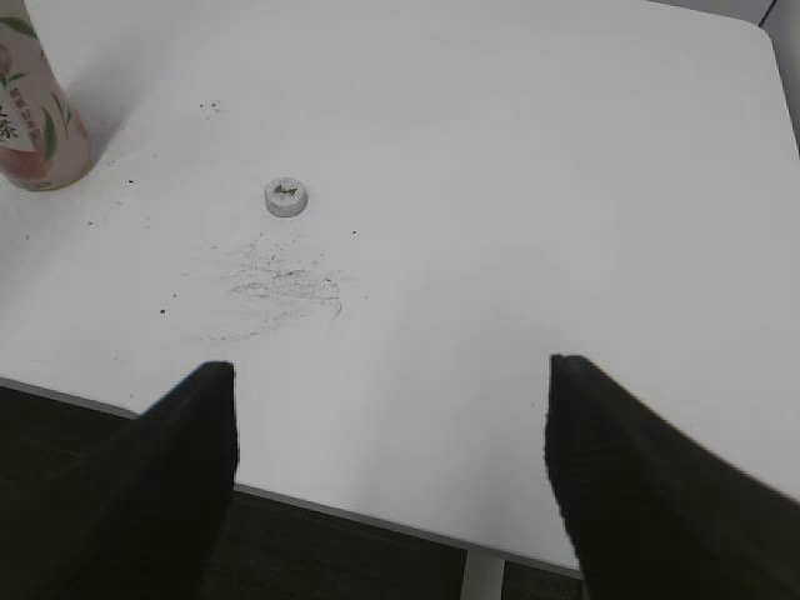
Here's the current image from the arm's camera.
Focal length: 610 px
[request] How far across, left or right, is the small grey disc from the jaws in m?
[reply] Left 0.075 metres
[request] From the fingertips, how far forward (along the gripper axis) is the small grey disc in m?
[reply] 0.333 metres
